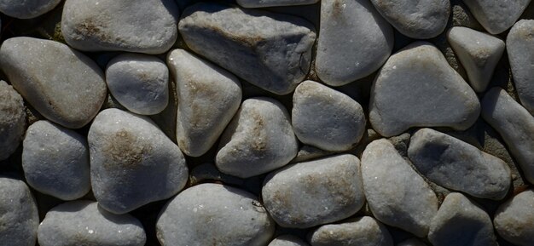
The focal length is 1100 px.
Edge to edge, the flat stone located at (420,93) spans 16 centimeters.
